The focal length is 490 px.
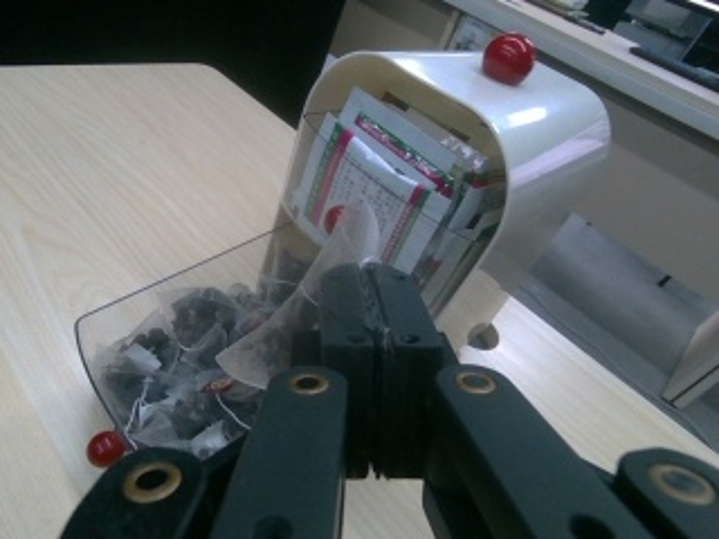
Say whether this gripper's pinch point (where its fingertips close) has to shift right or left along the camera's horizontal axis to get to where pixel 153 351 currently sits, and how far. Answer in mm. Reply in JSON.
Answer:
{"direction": "left", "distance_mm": 117}

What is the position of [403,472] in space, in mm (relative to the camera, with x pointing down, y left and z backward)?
(34, -7, -82)

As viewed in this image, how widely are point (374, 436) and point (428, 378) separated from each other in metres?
0.01

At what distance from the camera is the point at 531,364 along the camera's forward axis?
0.44 meters

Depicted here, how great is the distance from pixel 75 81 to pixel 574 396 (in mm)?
616

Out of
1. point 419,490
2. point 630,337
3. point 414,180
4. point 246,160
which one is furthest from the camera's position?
point 630,337

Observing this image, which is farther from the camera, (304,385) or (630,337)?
(630,337)

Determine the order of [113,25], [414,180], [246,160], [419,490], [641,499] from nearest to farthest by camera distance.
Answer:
1. [641,499]
2. [414,180]
3. [419,490]
4. [246,160]
5. [113,25]

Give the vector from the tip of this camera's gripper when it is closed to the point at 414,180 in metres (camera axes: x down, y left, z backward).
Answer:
(-0.048, -0.026, -0.118)

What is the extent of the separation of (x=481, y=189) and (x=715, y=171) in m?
1.45

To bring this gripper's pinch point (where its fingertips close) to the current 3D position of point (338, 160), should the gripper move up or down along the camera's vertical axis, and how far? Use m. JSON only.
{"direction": "up", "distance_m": 0.062}

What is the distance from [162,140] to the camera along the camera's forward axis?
50.8 cm

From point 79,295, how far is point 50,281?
0.02 metres

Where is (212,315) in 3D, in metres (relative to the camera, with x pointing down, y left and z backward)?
(0.027, 0.088, -0.284)

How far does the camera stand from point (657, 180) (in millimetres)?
1460

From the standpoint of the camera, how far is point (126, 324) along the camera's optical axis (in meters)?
0.26

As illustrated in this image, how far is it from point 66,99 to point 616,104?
1454mm

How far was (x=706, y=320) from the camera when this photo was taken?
2075 millimetres

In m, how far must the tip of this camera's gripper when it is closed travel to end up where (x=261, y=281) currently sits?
0.20

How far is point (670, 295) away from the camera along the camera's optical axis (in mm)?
2128

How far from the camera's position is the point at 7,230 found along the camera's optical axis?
34.7 cm

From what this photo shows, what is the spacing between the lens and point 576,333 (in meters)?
1.73

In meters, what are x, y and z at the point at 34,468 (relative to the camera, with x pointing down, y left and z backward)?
(0.103, 0.168, -0.237)

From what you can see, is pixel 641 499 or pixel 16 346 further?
pixel 16 346

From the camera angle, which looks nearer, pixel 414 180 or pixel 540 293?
pixel 414 180

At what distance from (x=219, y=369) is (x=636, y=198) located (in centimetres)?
155.5

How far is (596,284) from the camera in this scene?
201.2 cm
